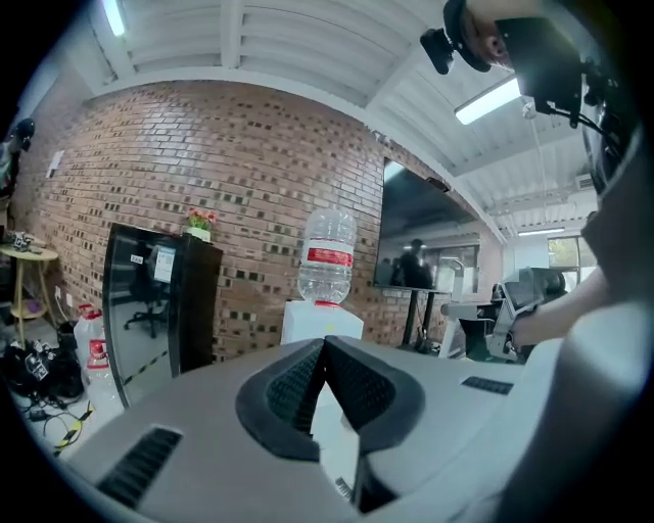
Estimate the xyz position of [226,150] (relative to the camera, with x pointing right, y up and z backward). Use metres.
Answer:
(-0.714, 0.759, -0.806)

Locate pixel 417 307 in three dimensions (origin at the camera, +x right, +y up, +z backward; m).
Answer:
(0.899, -0.488, -1.437)

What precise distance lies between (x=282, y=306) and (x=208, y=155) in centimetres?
114.6

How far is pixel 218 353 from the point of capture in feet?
2.535

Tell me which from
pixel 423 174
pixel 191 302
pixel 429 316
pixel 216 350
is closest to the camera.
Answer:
pixel 191 302

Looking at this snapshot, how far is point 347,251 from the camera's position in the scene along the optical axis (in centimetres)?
69.7

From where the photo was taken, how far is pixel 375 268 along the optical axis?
73.9cm

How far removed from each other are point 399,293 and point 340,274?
0.912 m

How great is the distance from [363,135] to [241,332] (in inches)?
76.34

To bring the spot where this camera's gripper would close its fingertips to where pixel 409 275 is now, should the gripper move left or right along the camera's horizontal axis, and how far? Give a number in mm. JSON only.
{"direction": "right", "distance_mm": 438}

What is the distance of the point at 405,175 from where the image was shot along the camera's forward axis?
32.74 inches

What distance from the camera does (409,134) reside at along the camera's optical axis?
5.497 feet

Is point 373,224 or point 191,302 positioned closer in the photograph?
point 191,302

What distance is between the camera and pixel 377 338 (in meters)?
1.237

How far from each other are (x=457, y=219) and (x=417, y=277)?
73.6cm

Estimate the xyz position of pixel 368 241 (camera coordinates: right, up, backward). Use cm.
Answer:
(30.5, 15.6, -121.2)

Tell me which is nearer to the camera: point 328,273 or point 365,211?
point 328,273

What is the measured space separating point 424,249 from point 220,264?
1.220 metres

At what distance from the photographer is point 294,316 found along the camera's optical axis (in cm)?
58.5

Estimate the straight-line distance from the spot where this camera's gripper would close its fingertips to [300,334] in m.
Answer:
0.514

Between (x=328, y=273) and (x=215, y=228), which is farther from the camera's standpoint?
(x=215, y=228)

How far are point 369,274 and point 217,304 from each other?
1090 mm

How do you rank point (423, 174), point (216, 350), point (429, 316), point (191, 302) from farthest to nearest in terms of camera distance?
1. point (423, 174)
2. point (429, 316)
3. point (216, 350)
4. point (191, 302)

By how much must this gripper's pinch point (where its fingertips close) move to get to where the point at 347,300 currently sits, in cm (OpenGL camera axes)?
(12.3, -24.6, -101.8)

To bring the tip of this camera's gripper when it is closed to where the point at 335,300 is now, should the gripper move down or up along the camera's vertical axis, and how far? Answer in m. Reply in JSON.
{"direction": "down", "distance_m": 0.129}

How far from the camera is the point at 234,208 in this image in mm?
841

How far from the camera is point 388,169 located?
0.786 meters
